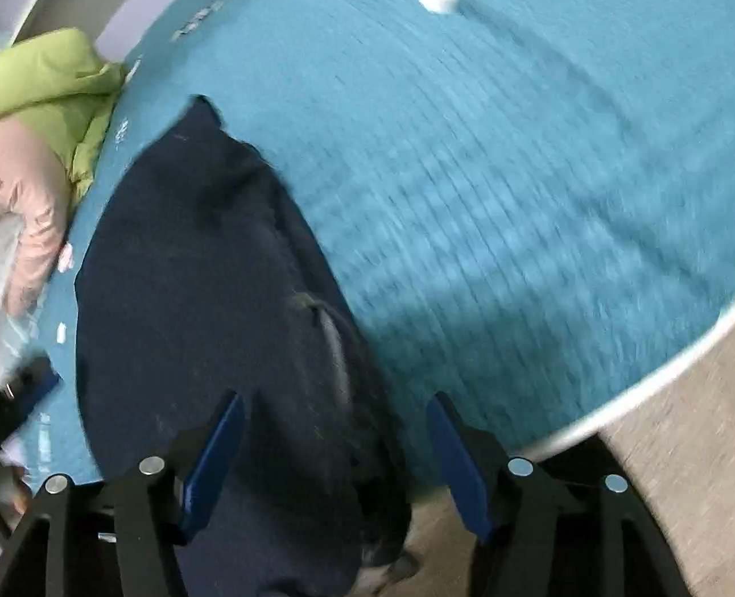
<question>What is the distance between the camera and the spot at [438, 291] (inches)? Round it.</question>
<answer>6 inches.</answer>
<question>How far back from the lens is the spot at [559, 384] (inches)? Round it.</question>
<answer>4 inches.</answer>
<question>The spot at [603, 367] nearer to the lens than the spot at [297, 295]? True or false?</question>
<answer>True.</answer>
